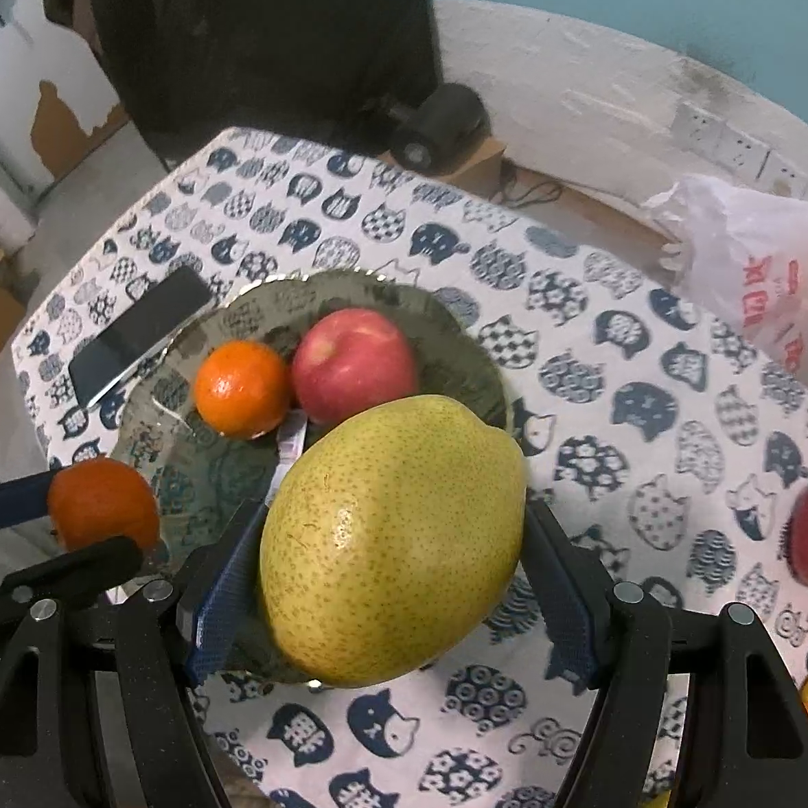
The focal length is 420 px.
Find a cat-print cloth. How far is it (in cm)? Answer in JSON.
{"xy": [672, 449], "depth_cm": 20.1}
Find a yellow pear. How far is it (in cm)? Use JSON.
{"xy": [390, 548], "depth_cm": 8.1}
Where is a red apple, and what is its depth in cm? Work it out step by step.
Pixel: (355, 362)
Opposite edges: (293, 384), (406, 340)
Span in the image = √((406 - 293)² + (384 - 340)²) = 121 px
Actual span ≈ 6.7 cm
Depth = focal length · actual span / span in the image = 420 · 6.7 / 121 = 23.3 cm
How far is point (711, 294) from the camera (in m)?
0.501
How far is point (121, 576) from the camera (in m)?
0.115
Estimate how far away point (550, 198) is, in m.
0.810
